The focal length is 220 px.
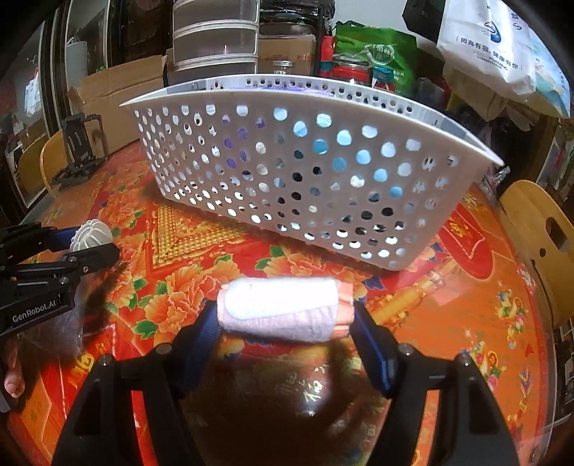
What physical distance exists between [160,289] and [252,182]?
0.110 meters

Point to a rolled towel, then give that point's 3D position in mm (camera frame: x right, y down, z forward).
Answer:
(283, 308), at (0, 31, 107)

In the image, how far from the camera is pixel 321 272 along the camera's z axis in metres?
0.173

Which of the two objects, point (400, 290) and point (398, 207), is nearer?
point (398, 207)

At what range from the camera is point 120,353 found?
0.369 feet

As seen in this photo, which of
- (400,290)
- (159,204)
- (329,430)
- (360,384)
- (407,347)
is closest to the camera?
(407,347)

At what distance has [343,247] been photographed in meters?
0.163

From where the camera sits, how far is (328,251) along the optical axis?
188mm

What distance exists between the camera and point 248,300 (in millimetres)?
110

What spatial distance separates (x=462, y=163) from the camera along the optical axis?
0.258 feet

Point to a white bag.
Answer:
[492, 47]

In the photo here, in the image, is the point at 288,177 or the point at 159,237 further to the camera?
the point at 159,237

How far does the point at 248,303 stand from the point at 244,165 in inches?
3.41

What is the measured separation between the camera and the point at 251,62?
42.1 centimetres

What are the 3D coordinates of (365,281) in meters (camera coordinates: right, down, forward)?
(0.066, 0.028, 0.168)

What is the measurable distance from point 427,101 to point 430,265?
0.986 meters

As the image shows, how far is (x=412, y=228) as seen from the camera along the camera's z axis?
12.4 centimetres

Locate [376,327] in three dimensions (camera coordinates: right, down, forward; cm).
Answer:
(4.3, 3.8, 9.2)

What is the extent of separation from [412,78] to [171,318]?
3.712 ft
